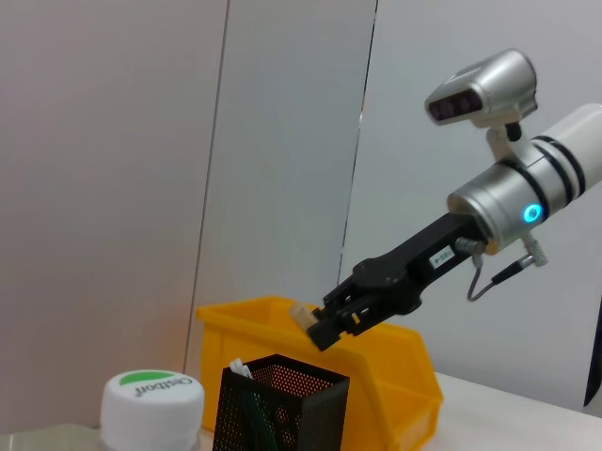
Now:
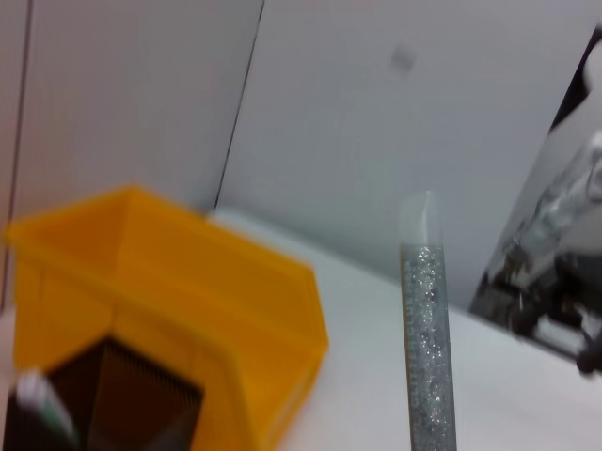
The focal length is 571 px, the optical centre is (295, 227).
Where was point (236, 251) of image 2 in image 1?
hidden
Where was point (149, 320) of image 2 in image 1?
[301, 351]
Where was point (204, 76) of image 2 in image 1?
[313, 229]
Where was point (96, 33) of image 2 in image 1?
[244, 190]
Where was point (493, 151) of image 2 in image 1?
[565, 260]
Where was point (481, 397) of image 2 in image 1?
out of view
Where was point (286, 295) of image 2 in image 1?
[400, 355]
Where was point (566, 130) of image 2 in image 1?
out of view
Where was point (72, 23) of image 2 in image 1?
[231, 183]
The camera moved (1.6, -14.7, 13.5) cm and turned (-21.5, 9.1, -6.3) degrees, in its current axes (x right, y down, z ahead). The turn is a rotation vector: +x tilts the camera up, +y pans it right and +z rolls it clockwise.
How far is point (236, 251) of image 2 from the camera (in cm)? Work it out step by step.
In image 1: hidden, so can't triangulate
Depth: about 47.9 cm
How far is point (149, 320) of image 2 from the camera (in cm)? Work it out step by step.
In image 1: (301, 351)
Lens distortion: small
With the camera's turn undone = (301, 351) rotated by (21.5, -9.1, 6.3) degrees = (207, 129)
Disparity in y = 129 - 320 = -191 px
Pixels from centre = 129 - 227 = -98 px
Depth = (focal length * move down - pixels from centre * move ahead) / disparity = (571 * (-14.7) - (-98) * 13.5) / (-191) = (-8393.7 - (-1323)) / (-191) = -7070.7 / (-191) = 37.0 cm
